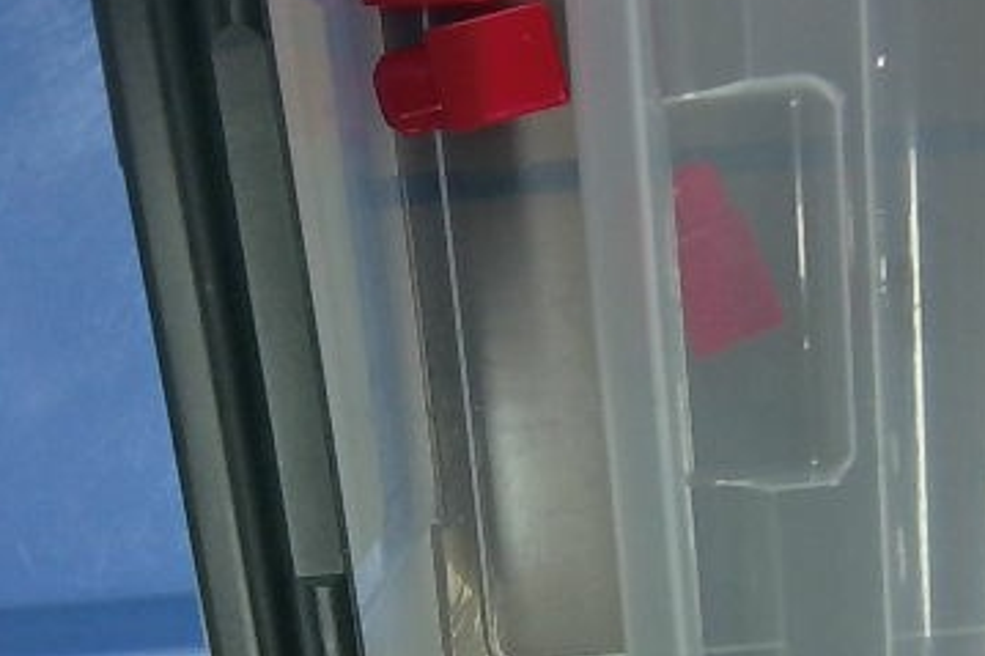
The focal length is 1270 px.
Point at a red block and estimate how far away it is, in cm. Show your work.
Position in the image: (487, 69)
Endpoints: (378, 99), (558, 50)
Span in pixels = √((558 − 378)² + (99 − 50)²) = 187 px
Actual span ≈ 5.7 cm
Depth = focal length × actual span / span in pixels = 1270 × 5.7 / 187 = 38.7 cm
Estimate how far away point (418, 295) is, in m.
0.438
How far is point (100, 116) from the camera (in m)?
0.423
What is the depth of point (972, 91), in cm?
42.4
